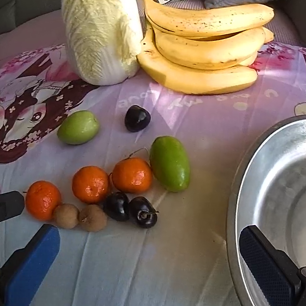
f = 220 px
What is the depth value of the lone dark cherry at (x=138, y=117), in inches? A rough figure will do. 9in.
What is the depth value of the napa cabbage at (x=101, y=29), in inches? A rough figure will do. 9in.
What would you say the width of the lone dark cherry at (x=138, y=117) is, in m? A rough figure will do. 0.03m.
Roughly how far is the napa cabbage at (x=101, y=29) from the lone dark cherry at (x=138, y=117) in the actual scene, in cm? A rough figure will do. 12cm.
